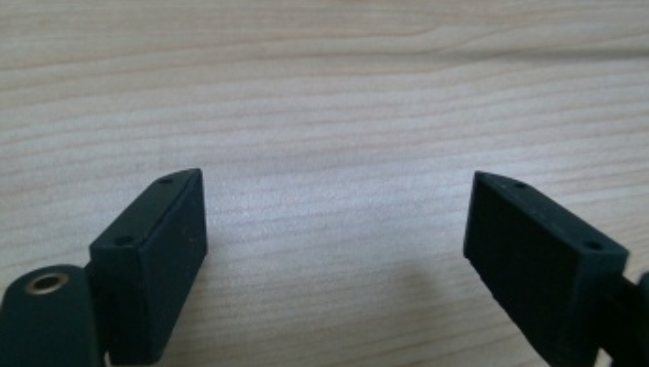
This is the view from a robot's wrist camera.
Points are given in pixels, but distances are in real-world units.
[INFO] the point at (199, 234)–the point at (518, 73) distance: 14 centimetres
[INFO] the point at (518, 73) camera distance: 17 centimetres
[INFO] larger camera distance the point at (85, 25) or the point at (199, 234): the point at (85, 25)
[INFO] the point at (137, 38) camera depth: 14 centimetres
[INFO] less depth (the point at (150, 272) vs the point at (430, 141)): the point at (150, 272)
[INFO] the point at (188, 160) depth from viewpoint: 13 centimetres
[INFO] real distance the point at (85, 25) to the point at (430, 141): 13 centimetres
